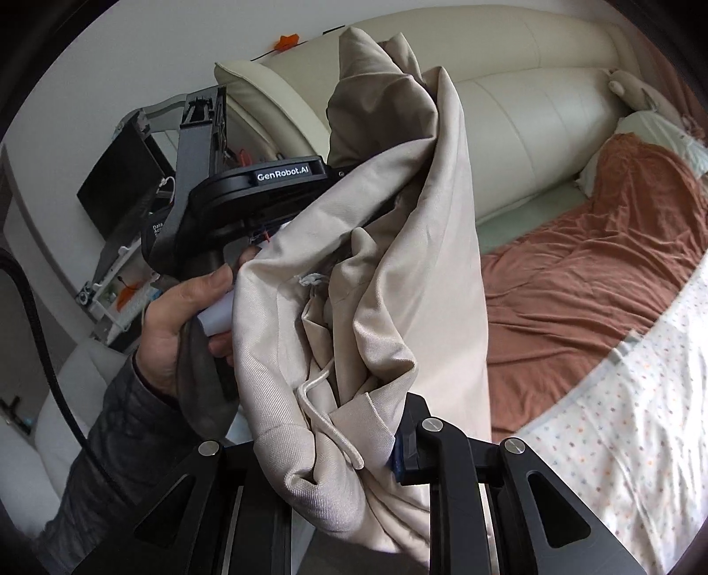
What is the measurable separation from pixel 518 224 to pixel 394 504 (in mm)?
755

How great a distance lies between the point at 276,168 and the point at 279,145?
0.416 meters

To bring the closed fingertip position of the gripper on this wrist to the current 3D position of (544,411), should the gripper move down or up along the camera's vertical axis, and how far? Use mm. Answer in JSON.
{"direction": "down", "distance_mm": 112}

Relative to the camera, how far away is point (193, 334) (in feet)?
0.443

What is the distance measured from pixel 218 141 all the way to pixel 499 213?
759 mm

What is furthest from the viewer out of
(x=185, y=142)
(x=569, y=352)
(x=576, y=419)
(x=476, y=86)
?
(x=476, y=86)

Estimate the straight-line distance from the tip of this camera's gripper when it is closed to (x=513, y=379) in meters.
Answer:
0.329

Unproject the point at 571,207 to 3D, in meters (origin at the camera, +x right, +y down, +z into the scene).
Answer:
(0.629, -0.283, 0.581)

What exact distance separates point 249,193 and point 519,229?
2.334ft

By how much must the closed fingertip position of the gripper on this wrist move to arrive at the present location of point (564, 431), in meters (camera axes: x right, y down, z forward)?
(0.277, 0.135, 0.127)

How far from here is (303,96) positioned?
451 mm

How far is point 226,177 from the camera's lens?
4.08 inches

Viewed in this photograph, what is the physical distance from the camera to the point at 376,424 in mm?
77

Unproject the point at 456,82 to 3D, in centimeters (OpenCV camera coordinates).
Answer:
(25.3, -56.4, 48.9)

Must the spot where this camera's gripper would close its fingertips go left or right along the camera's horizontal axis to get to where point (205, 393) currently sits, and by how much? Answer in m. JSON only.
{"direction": "left", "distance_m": 0.093}

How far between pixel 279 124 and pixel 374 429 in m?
0.530

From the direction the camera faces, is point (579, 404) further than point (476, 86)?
No

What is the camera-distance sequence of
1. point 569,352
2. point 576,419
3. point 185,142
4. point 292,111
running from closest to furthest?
point 185,142 → point 576,419 → point 569,352 → point 292,111

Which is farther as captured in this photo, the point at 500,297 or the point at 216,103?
the point at 500,297

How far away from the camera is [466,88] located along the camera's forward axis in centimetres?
49.2

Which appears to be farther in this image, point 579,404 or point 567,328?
point 567,328

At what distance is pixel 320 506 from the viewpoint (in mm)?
57

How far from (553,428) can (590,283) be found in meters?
0.302

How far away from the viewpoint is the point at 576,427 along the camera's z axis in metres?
0.249

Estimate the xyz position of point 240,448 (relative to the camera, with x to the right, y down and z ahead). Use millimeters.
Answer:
(-37, 46, 72)

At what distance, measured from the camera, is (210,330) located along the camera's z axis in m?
0.137

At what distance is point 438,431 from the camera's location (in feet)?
0.247
